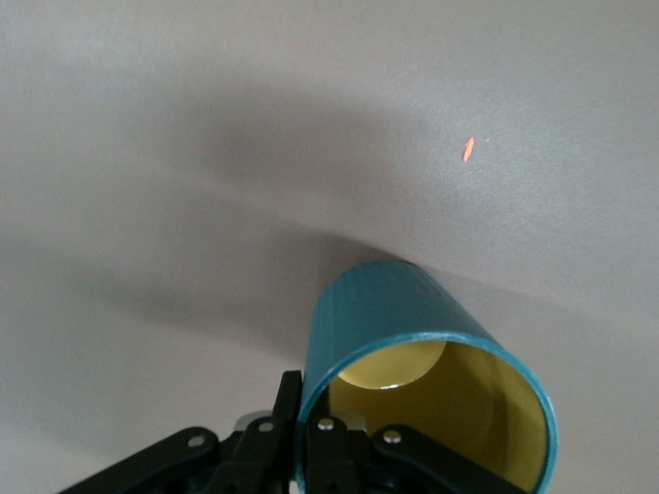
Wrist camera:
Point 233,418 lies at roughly 231 mm from the camera.
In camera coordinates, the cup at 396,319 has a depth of 125 mm.
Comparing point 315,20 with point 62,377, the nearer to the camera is point 315,20.
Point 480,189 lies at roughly 188 mm from the camera.
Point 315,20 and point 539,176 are 125 mm apart.
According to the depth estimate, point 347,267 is 204 mm from the camera.
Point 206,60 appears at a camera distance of 185 mm.
